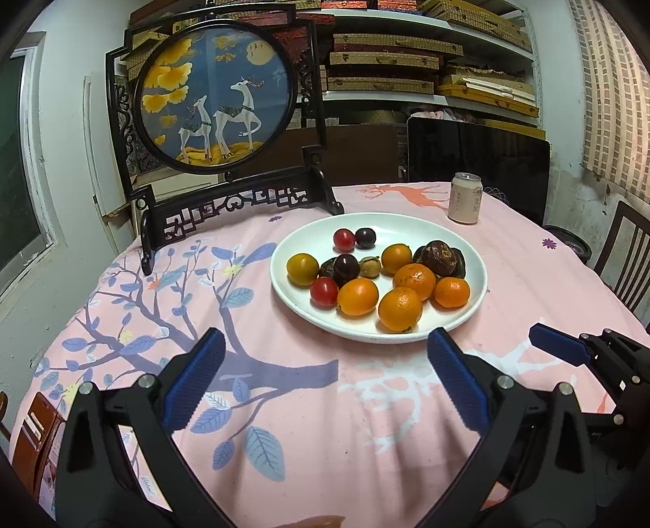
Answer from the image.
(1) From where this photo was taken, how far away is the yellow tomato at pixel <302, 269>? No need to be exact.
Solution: About 27 centimetres.
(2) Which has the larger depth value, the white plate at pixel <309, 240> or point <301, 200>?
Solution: Point <301, 200>.
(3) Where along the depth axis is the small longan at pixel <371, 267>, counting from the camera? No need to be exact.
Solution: About 28 centimetres.
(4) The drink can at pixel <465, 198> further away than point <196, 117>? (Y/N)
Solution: Y.
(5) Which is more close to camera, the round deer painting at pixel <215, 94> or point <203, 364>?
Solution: Point <203, 364>.
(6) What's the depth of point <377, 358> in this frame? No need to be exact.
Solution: About 21 centimetres.
